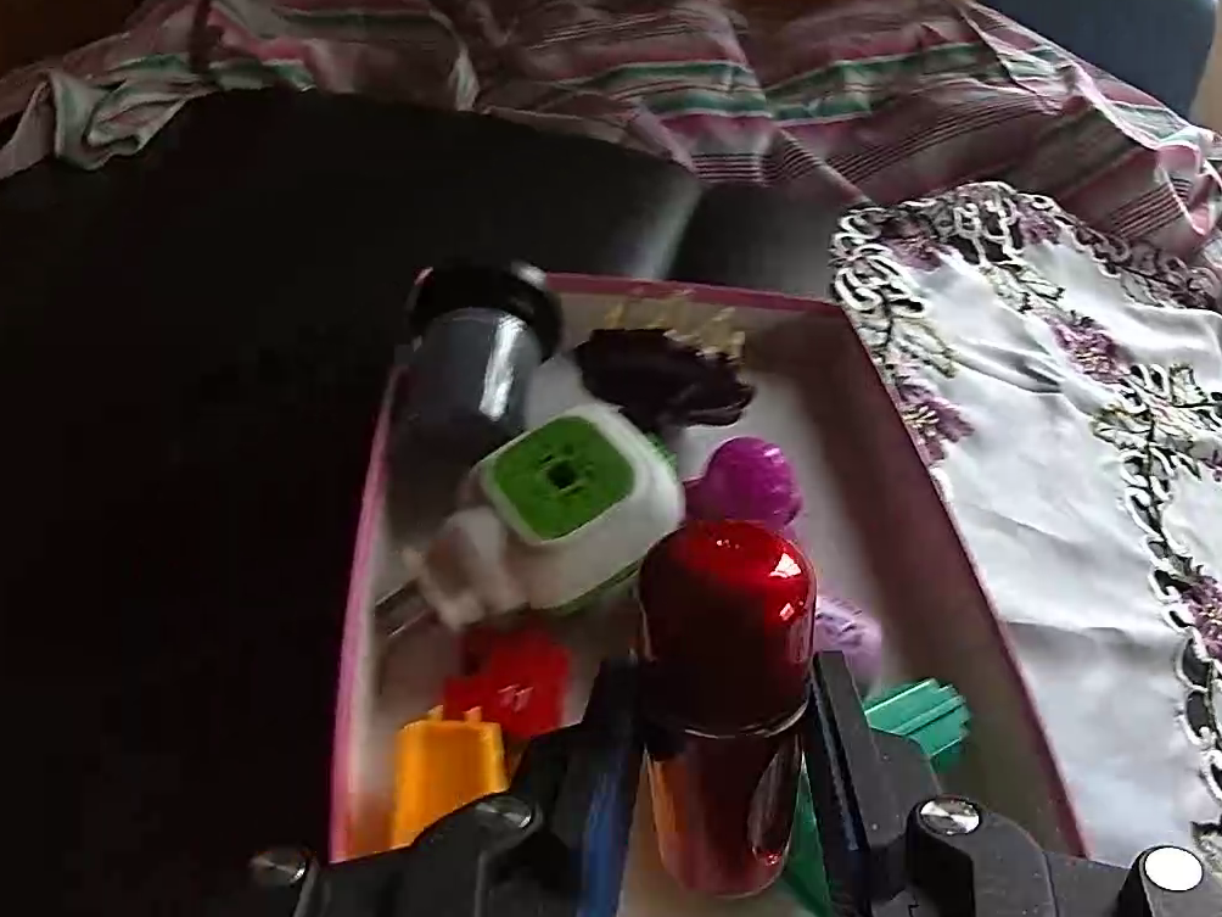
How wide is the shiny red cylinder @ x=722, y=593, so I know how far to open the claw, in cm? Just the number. 2.2
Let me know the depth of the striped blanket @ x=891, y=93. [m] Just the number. 0.659
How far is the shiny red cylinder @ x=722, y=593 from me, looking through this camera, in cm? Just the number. 9.8
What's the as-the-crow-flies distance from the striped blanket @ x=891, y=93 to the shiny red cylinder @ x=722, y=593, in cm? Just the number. 70.6
